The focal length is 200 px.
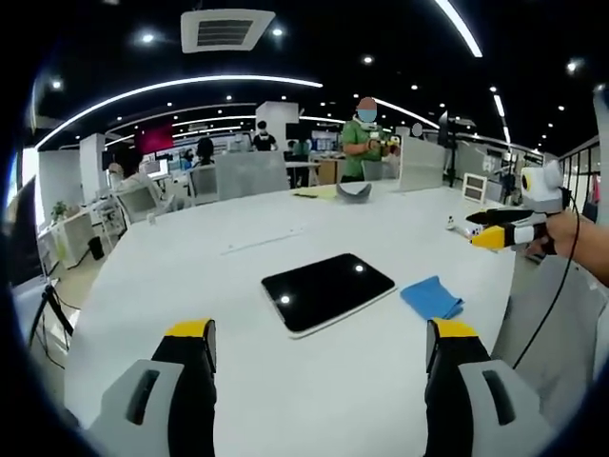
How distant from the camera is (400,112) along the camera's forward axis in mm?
5056

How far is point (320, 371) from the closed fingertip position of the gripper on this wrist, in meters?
0.157

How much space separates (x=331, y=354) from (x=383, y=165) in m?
1.761

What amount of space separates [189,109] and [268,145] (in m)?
3.151

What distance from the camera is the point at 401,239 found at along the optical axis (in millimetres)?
568

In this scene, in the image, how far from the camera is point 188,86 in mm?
3013

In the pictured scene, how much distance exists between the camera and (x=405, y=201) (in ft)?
3.229

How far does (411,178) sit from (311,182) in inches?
134.26

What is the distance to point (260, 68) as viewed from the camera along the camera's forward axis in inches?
119.40

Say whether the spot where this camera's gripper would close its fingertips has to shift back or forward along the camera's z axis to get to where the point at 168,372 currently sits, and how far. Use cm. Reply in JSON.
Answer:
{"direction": "back", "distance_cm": 7.6}

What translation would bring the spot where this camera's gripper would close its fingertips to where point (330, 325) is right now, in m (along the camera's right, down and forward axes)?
(0.026, 0.094, 0.169)

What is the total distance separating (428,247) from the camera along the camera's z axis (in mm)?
521

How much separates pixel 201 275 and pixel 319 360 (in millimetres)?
324

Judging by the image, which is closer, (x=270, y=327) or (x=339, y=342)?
(x=339, y=342)

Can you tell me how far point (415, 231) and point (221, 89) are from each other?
5.622 m

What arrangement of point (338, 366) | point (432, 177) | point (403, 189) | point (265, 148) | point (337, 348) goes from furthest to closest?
point (265, 148) > point (432, 177) > point (403, 189) > point (337, 348) > point (338, 366)

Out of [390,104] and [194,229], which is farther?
[390,104]

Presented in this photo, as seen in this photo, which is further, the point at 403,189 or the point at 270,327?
the point at 403,189

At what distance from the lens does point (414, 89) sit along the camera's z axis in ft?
11.717

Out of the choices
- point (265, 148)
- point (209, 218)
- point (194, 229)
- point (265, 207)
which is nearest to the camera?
point (194, 229)

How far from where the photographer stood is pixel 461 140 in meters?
4.916

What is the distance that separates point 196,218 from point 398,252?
2.590ft

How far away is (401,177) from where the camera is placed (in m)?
1.139

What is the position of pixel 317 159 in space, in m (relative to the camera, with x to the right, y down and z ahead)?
(0.042, -1.764, 4.649)

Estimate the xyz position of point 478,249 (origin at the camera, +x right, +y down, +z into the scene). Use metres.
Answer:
(0.517, 0.054, 0.488)

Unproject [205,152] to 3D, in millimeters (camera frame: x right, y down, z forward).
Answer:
(-1216, -880, 1859)

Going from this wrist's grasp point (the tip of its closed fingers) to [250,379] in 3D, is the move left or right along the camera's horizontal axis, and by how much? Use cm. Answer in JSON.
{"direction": "left", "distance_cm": 8.0}
